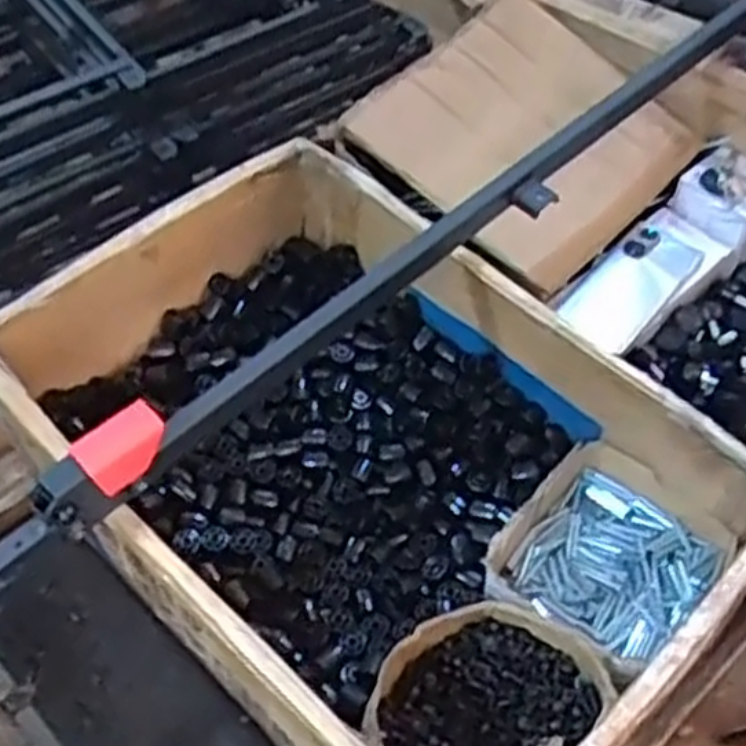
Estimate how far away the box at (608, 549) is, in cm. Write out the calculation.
Edge pixels: (524, 502), (684, 623)
Physical span ≈ 15.5 cm
Apparent span = sqrt((684 - 524)^2 + (623 - 502)^2) = 201 px
Focal length ≈ 990 px
Depth = focal length * physical span / apparent span = 990 * 15.5 / 201 = 76.3 cm
